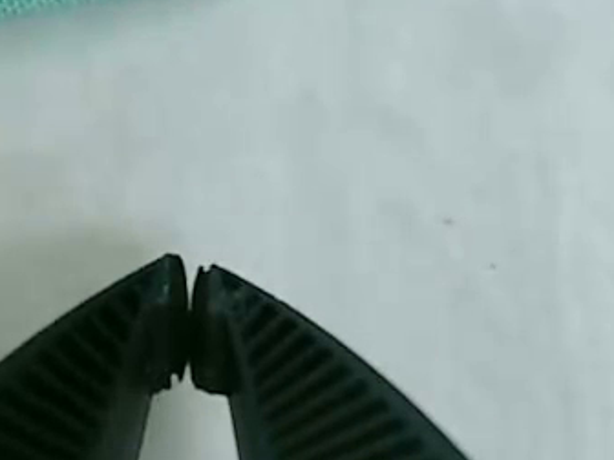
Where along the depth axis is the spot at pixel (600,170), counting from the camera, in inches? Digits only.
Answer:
6.2
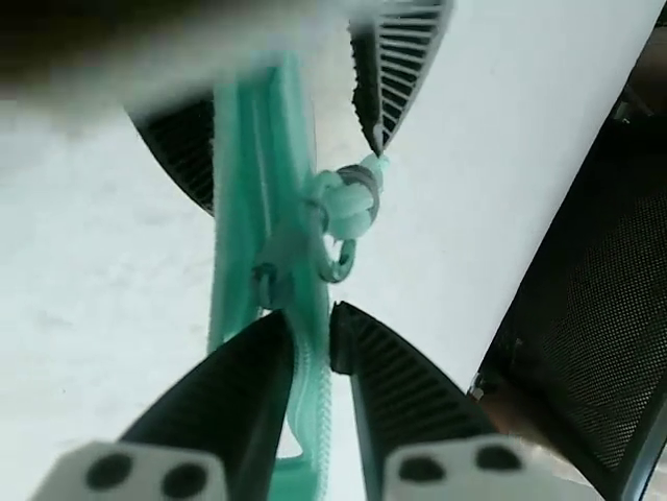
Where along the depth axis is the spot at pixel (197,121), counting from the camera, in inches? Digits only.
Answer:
5.5
